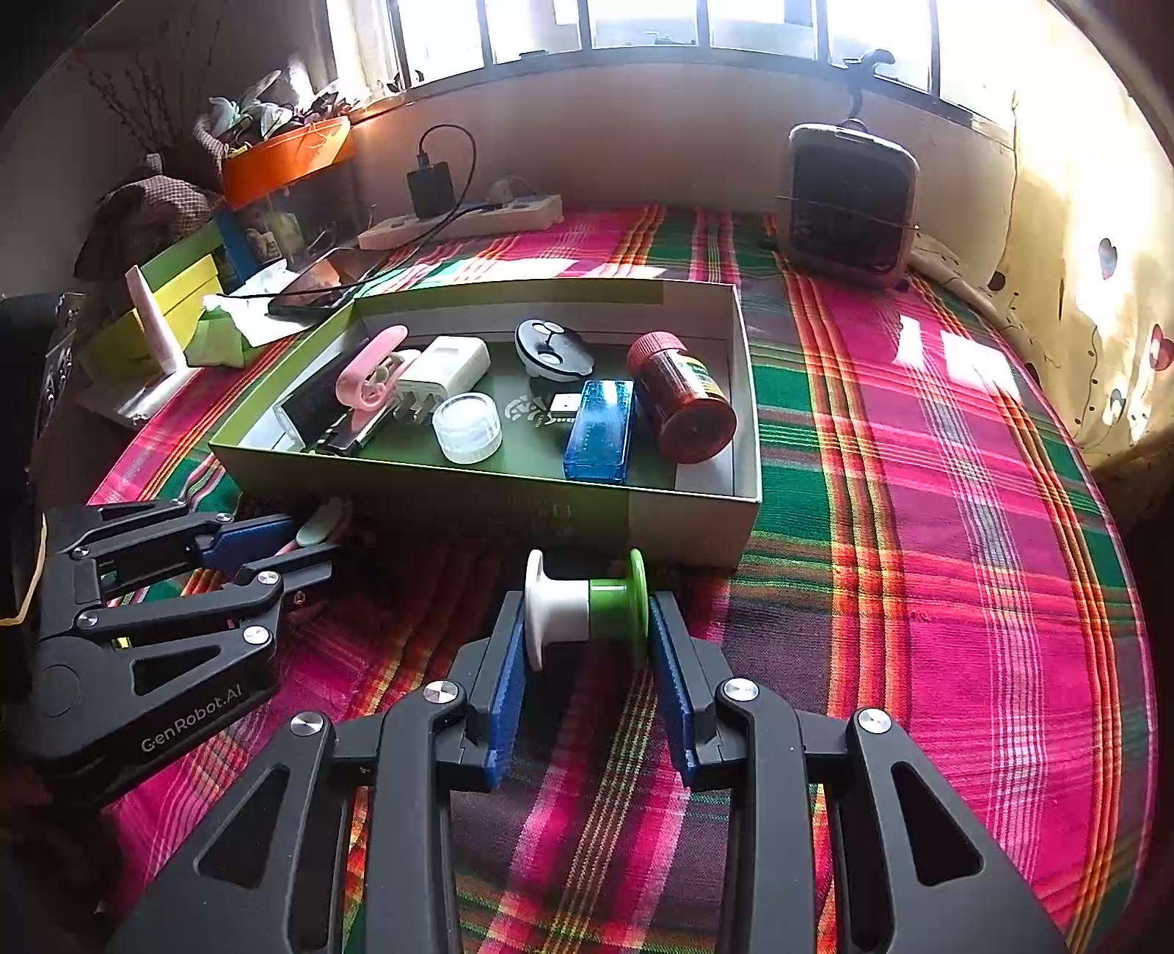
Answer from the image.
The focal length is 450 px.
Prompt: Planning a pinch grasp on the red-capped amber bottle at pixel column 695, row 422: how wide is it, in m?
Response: 0.029 m

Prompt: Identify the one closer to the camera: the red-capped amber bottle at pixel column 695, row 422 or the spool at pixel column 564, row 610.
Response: the spool

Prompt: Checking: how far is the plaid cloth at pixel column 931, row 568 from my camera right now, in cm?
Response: 13.3 cm

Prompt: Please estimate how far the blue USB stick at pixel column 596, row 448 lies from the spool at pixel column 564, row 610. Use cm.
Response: 7.1 cm

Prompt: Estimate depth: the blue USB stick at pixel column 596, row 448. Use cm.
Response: 16.5 cm

